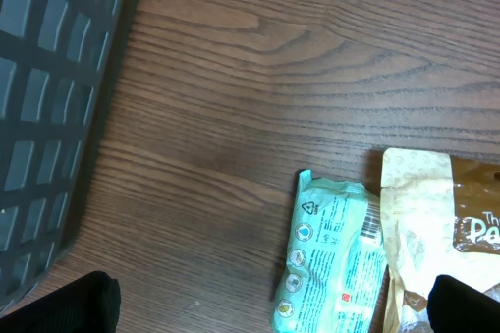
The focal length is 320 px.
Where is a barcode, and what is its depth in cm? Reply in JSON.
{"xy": [369, 232], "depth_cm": 22.7}
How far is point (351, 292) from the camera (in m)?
0.227
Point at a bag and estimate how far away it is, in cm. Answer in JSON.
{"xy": [482, 220], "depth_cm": 19.2}
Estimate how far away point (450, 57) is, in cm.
23.3
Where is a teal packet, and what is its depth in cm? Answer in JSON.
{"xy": [330, 285], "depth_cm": 22.7}
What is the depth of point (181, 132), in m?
0.251
